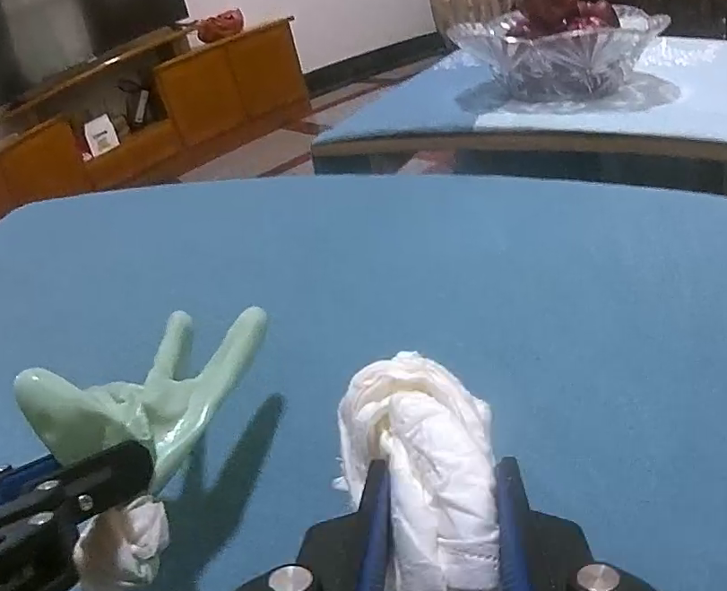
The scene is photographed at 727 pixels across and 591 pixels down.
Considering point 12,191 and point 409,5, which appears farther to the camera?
point 409,5

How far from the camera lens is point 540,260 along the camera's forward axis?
12.42 inches

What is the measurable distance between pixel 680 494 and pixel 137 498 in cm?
19.4

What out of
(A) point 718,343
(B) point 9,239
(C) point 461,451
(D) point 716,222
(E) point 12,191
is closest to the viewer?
(C) point 461,451

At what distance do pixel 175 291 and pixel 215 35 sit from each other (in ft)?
8.877

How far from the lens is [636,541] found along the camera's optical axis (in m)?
0.159

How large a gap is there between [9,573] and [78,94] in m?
2.949

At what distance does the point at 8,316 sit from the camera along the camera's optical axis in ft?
1.639

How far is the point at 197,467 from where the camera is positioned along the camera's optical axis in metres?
0.251

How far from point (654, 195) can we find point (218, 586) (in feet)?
1.185

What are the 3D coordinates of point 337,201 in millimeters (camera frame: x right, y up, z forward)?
(-23, 81, 470)

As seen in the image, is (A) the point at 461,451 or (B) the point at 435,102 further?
(B) the point at 435,102

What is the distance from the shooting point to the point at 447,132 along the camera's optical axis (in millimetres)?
554

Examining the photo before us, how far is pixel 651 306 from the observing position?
25.6 cm

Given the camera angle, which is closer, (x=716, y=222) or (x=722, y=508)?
(x=722, y=508)

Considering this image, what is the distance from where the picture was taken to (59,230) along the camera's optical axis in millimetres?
697

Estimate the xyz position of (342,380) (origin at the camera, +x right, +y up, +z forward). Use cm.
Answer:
(-1.1, -4.3, 27.5)

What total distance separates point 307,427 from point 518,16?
619mm

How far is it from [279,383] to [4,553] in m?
0.198

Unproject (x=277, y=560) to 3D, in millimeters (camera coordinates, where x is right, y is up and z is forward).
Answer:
(-36, -102, 195)

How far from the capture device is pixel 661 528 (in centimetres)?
15.9

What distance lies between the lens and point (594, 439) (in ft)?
0.658

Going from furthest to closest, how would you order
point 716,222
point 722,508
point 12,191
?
point 12,191 → point 716,222 → point 722,508
